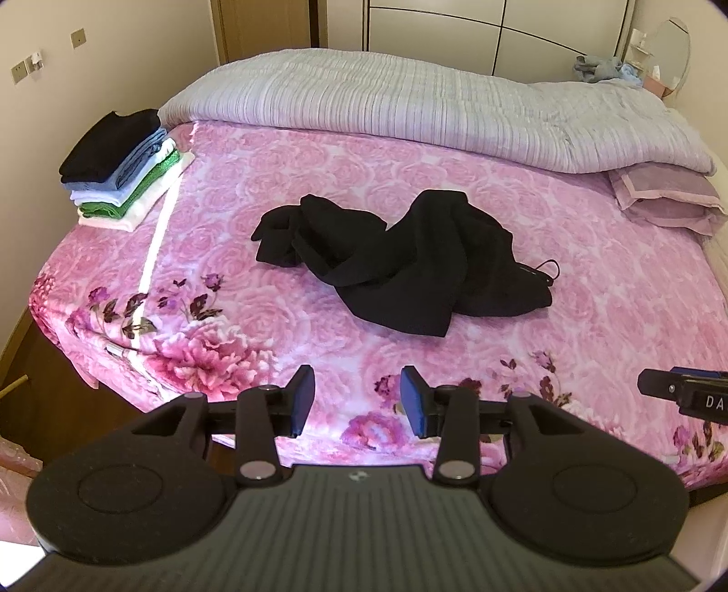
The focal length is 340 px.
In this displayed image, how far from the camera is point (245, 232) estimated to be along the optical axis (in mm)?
666

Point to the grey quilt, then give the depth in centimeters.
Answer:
(410, 105), 84.9 centimeters

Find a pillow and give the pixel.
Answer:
[664,201]

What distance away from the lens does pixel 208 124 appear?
95.2 centimetres

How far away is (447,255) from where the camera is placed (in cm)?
50.2

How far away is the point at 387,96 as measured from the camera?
861 millimetres

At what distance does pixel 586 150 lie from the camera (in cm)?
78.7

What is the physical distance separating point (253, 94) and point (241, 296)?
0.709 m

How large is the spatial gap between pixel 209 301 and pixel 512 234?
0.649 m

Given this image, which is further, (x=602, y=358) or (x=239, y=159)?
(x=239, y=159)

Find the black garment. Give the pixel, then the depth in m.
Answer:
(410, 269), 0.493 m

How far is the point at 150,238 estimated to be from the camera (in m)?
0.641

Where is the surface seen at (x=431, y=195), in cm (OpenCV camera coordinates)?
(11.8, -17.1, 53.7)

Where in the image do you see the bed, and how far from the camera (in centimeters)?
[614, 292], 62.0 centimeters

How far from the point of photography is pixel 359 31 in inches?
66.50

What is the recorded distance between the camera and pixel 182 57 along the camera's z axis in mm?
1613

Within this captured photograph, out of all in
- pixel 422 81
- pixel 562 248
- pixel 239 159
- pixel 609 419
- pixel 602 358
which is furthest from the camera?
pixel 422 81

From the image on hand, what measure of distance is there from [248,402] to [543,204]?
0.905 metres

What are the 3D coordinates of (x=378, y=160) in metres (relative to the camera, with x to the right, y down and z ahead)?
(0.047, -0.360, 0.841)

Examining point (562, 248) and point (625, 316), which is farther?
point (562, 248)

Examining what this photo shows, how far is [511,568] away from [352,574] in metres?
0.024
